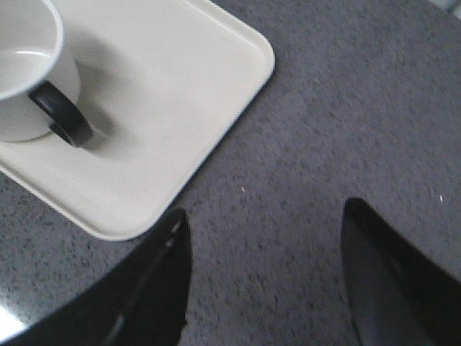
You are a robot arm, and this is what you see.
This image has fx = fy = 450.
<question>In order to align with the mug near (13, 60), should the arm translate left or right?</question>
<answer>Should be left.</answer>
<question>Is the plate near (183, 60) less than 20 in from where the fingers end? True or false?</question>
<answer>True</answer>
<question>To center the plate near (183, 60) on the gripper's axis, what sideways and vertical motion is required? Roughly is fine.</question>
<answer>The gripper should go 8 cm left and 3 cm down.</answer>
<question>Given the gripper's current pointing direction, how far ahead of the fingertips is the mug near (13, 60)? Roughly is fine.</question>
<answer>That'd be 27 cm.</answer>
